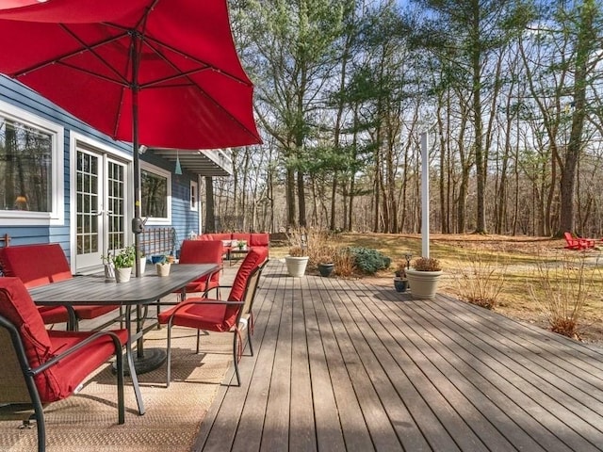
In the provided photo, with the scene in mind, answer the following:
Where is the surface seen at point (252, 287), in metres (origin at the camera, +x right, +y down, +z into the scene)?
(-0.37, 0.46, 2.40)

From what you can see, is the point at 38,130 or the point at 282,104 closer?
the point at 38,130

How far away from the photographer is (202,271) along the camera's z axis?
114 inches

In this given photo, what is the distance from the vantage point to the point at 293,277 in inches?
251

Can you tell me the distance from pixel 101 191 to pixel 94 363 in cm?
463

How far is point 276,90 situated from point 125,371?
479 inches

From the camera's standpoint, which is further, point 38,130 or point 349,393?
point 38,130

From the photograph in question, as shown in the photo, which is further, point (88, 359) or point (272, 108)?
point (272, 108)

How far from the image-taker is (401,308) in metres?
4.18

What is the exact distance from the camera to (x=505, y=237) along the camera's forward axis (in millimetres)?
13445

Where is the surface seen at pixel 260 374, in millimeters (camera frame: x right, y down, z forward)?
(-295, 1070, 2334)

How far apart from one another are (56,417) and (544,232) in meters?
22.7

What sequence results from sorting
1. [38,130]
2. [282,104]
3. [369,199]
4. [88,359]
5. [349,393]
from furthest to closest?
[369,199] → [282,104] → [38,130] → [349,393] → [88,359]

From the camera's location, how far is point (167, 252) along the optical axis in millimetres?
8297

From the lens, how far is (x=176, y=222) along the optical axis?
29.0ft

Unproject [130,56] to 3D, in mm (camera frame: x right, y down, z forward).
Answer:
(-1427, -1419, 2701)

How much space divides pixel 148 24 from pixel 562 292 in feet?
19.7

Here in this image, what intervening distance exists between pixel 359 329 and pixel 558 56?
6.68 meters

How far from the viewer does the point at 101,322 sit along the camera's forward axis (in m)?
3.56

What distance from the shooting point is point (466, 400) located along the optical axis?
2.01 m

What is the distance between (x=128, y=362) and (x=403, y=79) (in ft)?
47.4

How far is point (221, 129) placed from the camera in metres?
3.27

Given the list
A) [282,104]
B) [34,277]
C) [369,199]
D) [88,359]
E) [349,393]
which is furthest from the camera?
[369,199]
